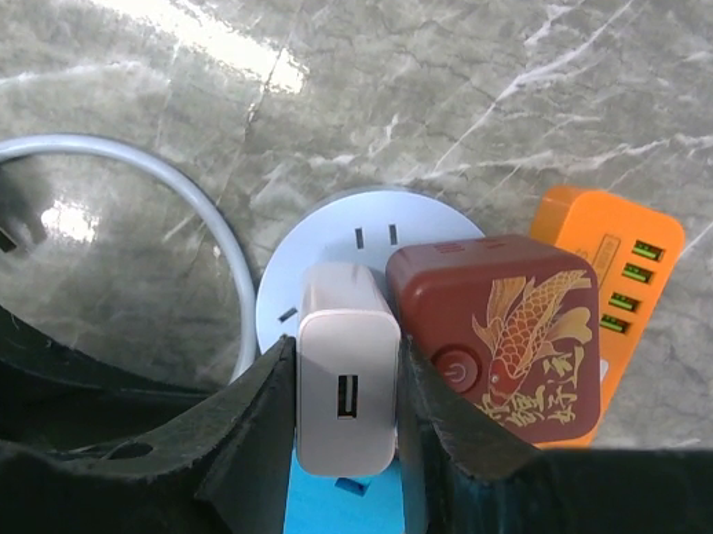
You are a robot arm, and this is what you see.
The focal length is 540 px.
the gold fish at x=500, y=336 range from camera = 150 millimeters
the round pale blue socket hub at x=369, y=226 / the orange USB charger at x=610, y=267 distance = 93 millimeters
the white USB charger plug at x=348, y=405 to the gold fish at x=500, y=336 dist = 46 millimeters
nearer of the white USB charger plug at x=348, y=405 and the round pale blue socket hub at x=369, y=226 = The white USB charger plug
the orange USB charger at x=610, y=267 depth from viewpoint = 203 millimeters
